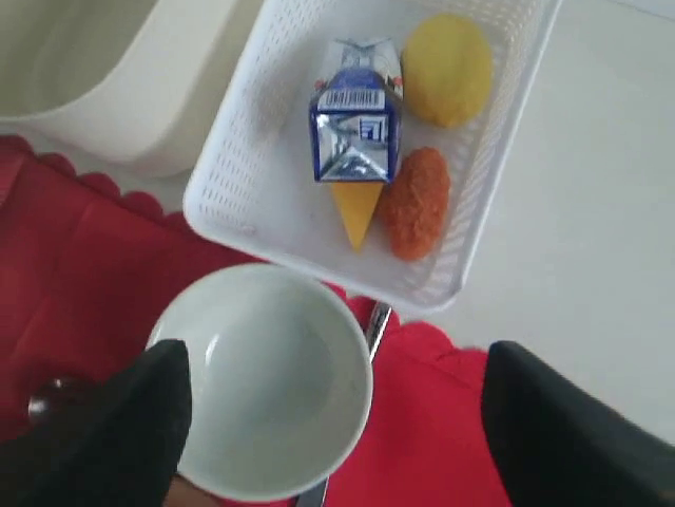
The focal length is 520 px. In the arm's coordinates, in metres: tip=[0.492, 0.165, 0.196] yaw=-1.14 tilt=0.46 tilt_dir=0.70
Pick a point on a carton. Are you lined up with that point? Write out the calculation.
Carton: at (355, 127)
Going straight down, the gripper lands at: (374, 315)
Offset right in the picture ≈ -0.008 m
Offset up in the picture ≈ 0.102 m
Picture right, in the arm's axes = (cos(yaw), sin(yaw)) = (cos(-1.14), sin(-1.14)) = (0.418, -0.909)
Picture up, in the arm's axes = (-sin(yaw), cos(yaw)) = (0.909, 0.418)
Move = offset right × picture right + offset up × picture up = -0.008 × (0.418, -0.909) + 0.102 × (0.909, 0.418) = (0.089, 0.050) m
New position = tip + move = (0.492, 0.165) + (0.089, 0.050) = (0.581, 0.215) m
Distance to move = √(0.089² + 0.050²) = 0.102 m
Lined up (within 0.02 m)? 0.102 ≥ 0.02, so no
